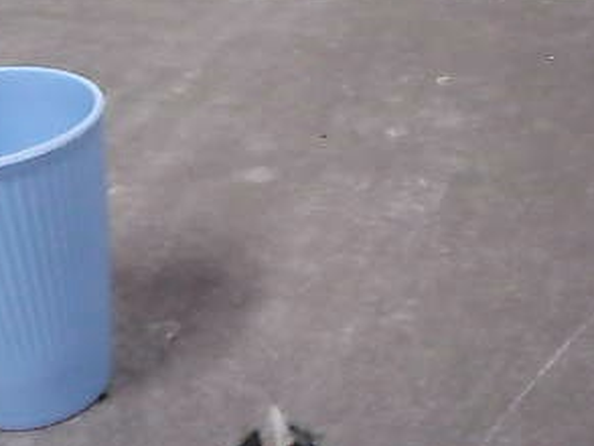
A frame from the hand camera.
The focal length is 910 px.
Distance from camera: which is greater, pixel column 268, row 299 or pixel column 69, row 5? Pixel column 69, row 5.
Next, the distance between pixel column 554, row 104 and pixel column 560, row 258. Approx. 167 mm.
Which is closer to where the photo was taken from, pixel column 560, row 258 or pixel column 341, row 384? Pixel column 341, row 384.
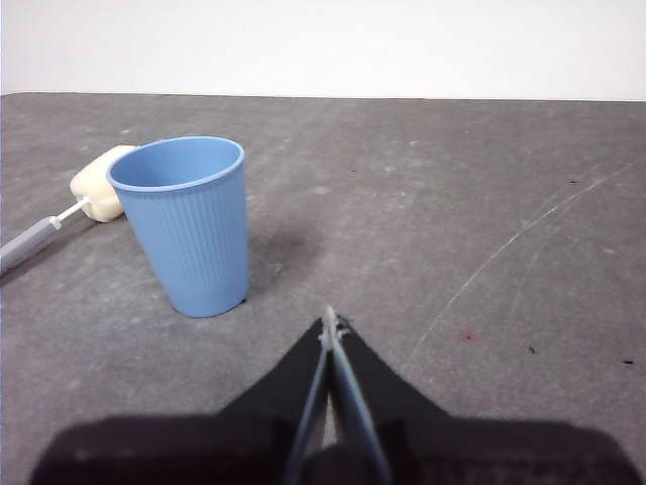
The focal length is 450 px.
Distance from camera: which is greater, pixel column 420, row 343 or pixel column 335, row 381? Pixel column 420, row 343.
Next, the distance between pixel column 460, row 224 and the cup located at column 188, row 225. Approx. 238 mm.
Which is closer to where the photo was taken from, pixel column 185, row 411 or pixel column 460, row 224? Pixel column 185, row 411.
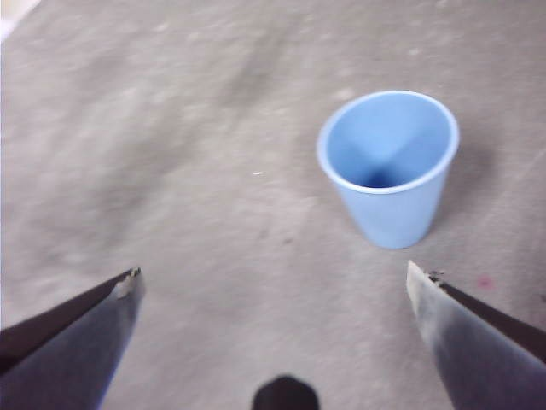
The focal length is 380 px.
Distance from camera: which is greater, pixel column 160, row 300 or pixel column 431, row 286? Pixel column 160, row 300.
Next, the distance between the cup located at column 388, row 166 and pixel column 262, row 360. Approx. 184 mm.
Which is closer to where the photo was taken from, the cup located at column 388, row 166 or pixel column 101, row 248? The cup located at column 388, row 166.
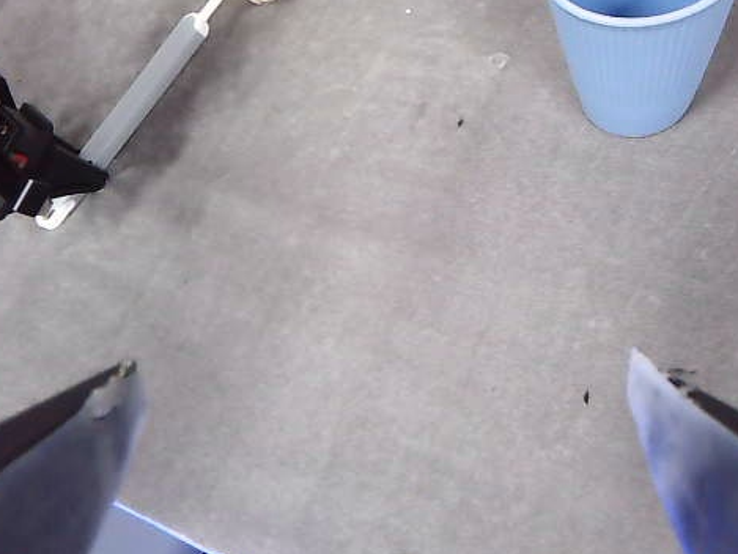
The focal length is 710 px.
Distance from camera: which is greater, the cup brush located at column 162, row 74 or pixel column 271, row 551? The cup brush located at column 162, row 74.
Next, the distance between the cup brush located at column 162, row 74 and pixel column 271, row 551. Approx. 294 mm.
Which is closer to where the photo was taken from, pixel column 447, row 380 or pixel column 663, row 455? Pixel column 663, row 455.
